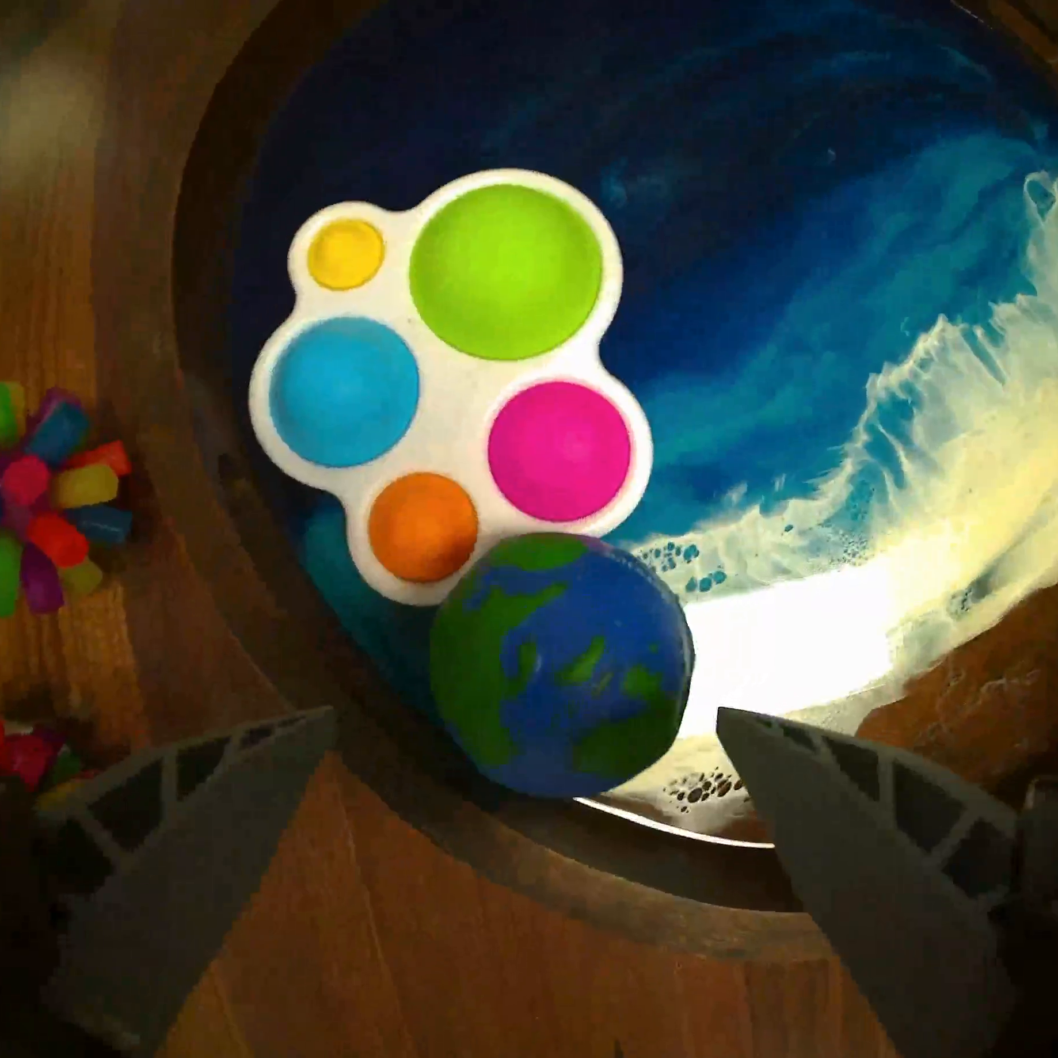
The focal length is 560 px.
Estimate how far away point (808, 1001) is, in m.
0.18
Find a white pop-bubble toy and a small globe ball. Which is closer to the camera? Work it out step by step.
White pop-bubble toy: pixel (430, 382), depth ≈ 16.9 cm
Small globe ball: pixel (589, 676), depth ≈ 11.2 cm
Depths: 11.2 < 16.9
Closer: small globe ball
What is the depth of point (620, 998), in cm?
18.2
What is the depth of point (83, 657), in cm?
18.8
